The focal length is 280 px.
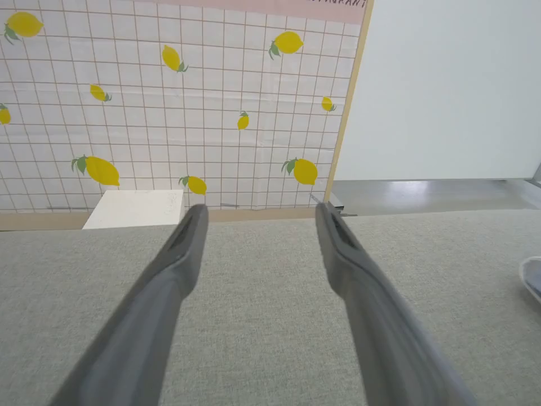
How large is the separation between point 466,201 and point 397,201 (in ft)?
1.093

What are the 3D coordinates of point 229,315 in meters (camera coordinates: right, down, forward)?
(-0.034, 0.091, 0.224)

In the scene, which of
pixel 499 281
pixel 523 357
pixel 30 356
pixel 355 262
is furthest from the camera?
pixel 499 281

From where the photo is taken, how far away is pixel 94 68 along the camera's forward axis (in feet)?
1.983

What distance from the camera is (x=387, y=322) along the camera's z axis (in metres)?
0.072

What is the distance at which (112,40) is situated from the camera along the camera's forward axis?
584 millimetres

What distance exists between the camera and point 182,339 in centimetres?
20.1

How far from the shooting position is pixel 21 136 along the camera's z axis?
2.114ft

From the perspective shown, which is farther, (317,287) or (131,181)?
(131,181)

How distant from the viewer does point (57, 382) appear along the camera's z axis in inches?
6.50

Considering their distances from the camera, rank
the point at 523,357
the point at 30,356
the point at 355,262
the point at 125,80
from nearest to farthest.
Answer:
1. the point at 355,262
2. the point at 30,356
3. the point at 523,357
4. the point at 125,80

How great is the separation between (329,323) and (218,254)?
0.128m

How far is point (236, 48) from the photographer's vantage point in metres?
0.654

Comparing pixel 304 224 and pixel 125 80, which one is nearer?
pixel 304 224

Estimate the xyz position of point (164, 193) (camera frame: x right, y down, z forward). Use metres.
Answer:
(-0.315, -0.028, 0.794)

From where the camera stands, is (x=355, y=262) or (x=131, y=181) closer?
(x=355, y=262)

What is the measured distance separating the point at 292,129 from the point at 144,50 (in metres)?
0.430

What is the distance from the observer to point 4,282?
0.226 metres

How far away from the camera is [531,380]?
0.667ft

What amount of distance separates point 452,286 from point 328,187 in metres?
0.657

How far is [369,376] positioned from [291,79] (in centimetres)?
75.1

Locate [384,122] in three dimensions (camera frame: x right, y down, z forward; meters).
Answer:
(0.417, -0.298, 1.029)

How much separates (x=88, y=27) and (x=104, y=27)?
0.035m
